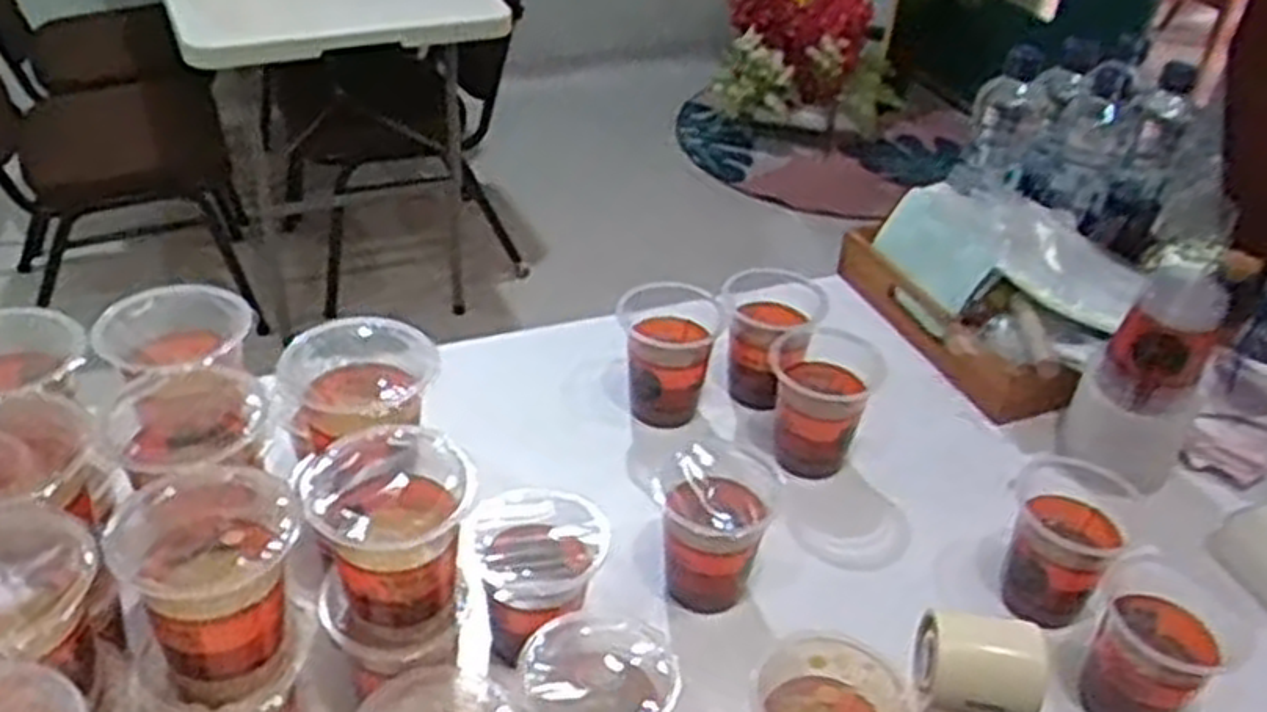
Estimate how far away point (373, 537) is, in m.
0.582
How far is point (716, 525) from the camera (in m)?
0.736
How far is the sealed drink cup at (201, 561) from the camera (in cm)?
58.2
